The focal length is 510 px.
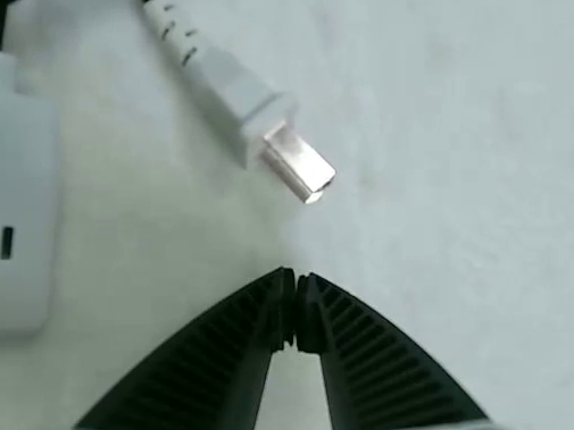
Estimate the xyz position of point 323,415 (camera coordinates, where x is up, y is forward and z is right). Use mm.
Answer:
(-53, 133, 10)

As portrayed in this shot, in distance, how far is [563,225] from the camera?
0.124 meters

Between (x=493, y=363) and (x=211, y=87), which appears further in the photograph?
(x=493, y=363)

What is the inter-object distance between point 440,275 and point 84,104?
0.092 metres

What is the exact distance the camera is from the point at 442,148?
12.0 centimetres

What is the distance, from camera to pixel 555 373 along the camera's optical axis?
131 millimetres

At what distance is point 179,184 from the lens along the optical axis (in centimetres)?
12.1

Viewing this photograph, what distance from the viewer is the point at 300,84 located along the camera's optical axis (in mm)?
117

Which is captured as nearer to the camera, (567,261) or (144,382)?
(144,382)

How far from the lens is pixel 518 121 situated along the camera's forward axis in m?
0.119

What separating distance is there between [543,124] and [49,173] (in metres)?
0.110

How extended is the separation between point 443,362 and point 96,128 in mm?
102

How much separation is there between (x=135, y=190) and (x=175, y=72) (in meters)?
0.028

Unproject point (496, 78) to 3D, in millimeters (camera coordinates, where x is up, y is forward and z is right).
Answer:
(32, 117, 49)

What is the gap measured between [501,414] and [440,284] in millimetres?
41

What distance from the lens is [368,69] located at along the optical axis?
0.117 meters

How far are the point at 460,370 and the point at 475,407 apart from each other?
5.2 centimetres

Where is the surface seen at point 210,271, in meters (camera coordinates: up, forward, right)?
(-0.014, 0.125, -0.018)

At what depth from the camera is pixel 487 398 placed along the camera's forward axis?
0.132 m

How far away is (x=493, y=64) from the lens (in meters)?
0.117

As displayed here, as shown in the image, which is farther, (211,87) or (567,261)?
(567,261)
